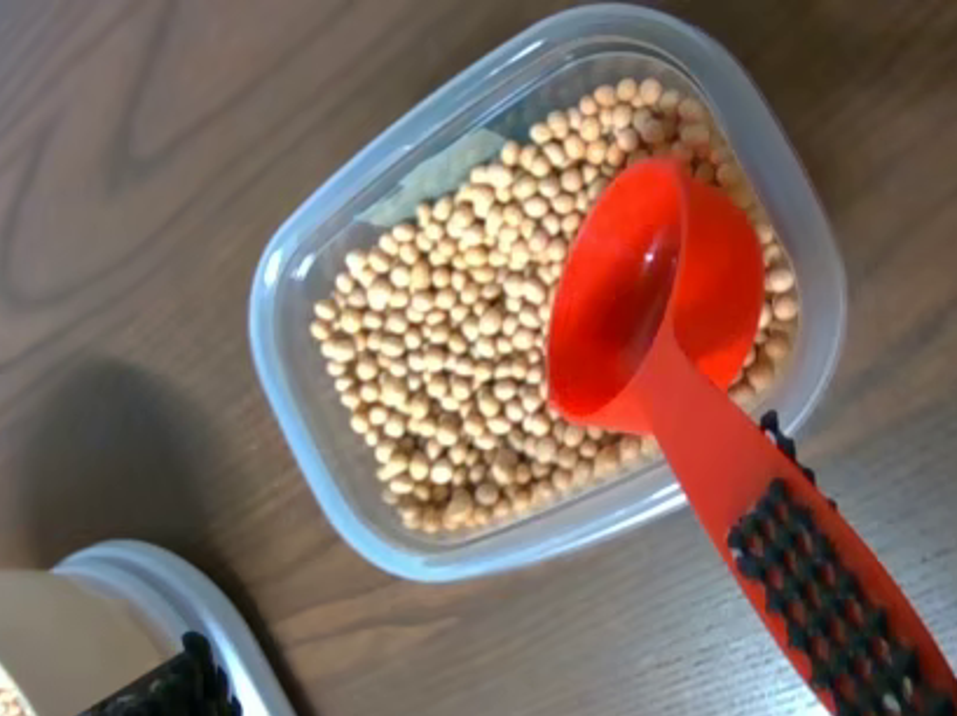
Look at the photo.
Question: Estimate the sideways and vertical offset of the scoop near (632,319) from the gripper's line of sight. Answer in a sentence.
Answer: Move the gripper 0.6 inches to the right and 0.6 inches up.

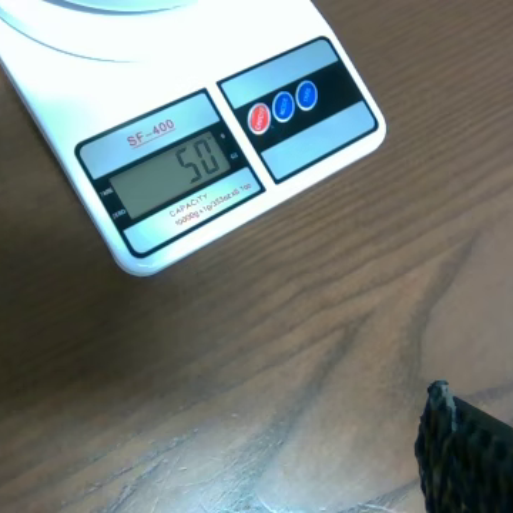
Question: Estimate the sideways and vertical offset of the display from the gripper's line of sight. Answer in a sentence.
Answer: Move the gripper 0.1 inches to the left and 0.8 inches up.

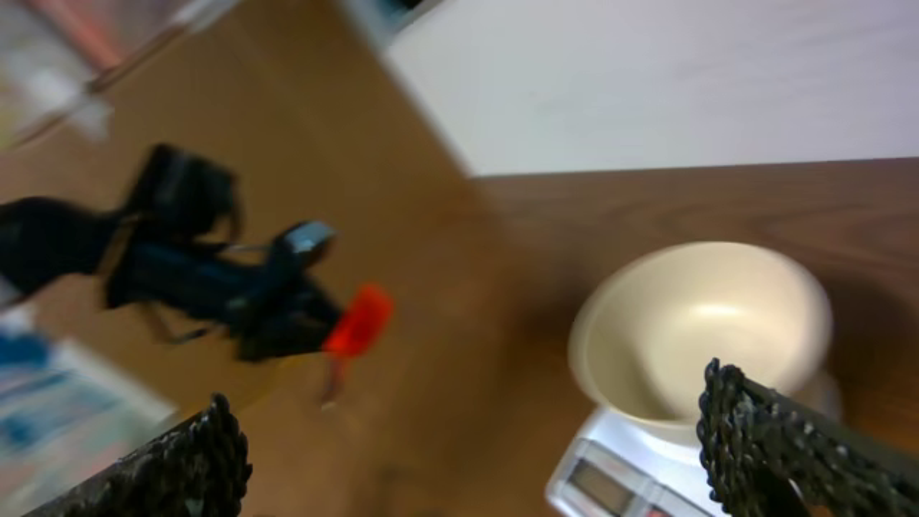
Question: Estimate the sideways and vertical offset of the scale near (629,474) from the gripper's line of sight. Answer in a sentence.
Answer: Move the gripper 5.4 inches to the right and 9.3 inches down.

